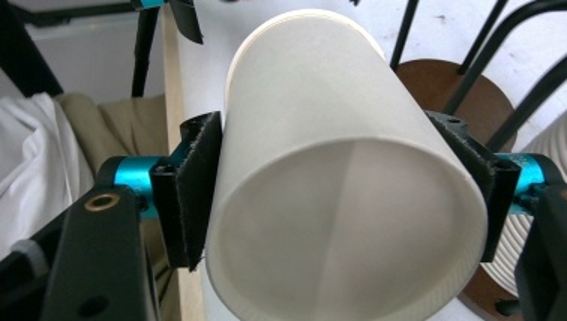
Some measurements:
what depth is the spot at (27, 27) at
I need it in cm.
121.1
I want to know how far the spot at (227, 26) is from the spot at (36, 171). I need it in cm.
20.5
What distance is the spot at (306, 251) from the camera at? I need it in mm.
79
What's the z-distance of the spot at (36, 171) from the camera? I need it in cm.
25.5
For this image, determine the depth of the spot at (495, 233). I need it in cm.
7.7
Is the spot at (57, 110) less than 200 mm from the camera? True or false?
False
